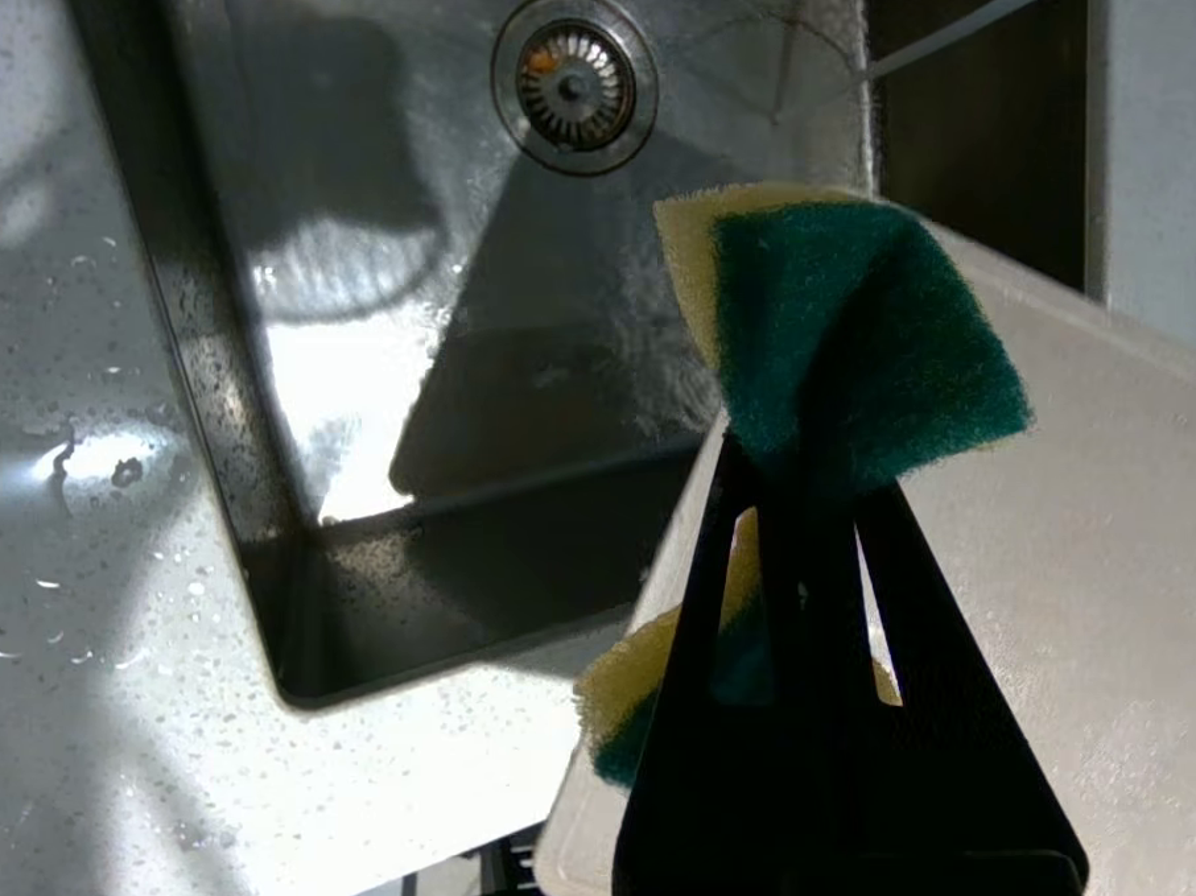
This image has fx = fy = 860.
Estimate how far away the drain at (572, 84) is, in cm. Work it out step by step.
Physical span ≈ 11.3 cm
Edges: (494, 84), (656, 84)
Span in the image = 656 - 494 = 162 px
Distance from the camera = focal length * physical span / span in the image = 860 * 11.3 / 162 = 60.0 cm
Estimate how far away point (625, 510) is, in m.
0.577
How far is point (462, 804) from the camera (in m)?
0.423
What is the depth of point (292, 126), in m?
0.517
